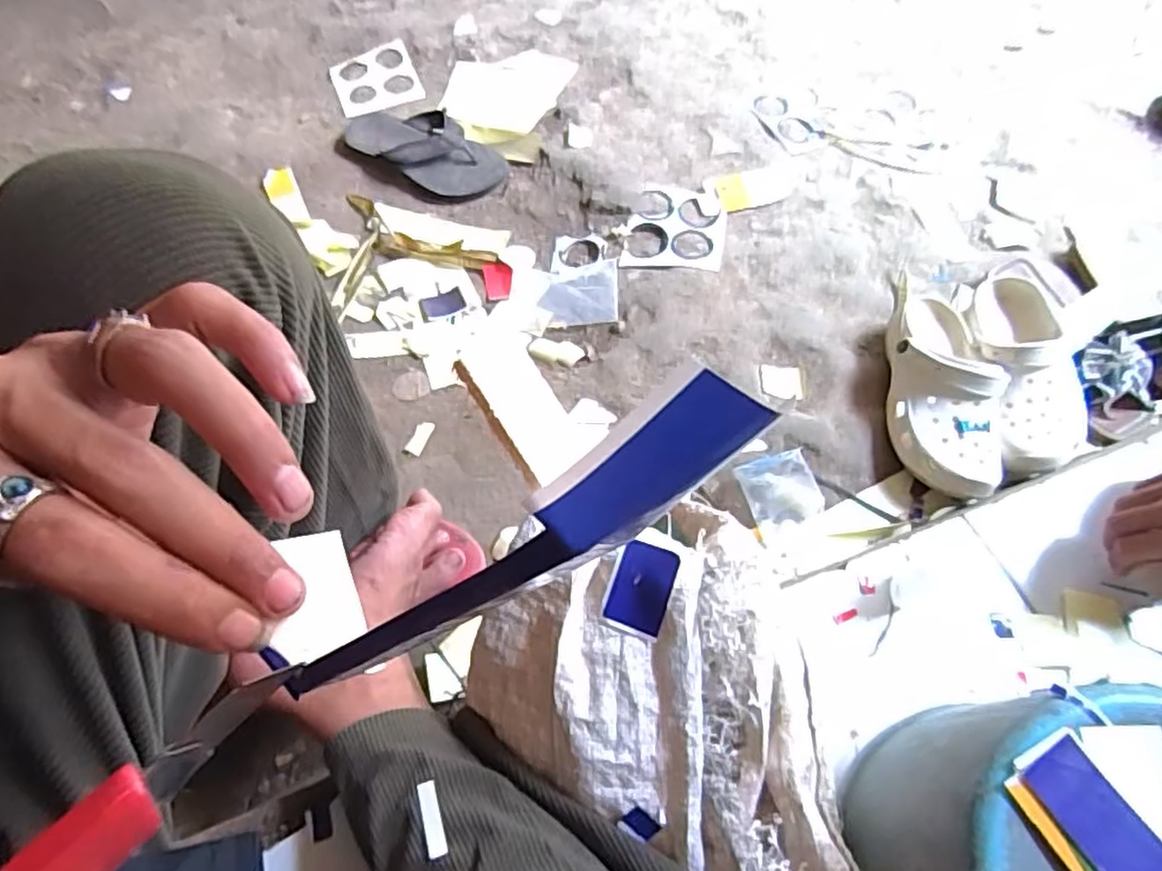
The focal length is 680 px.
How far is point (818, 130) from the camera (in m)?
1.014
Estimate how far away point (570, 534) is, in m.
0.146
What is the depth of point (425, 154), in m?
1.010
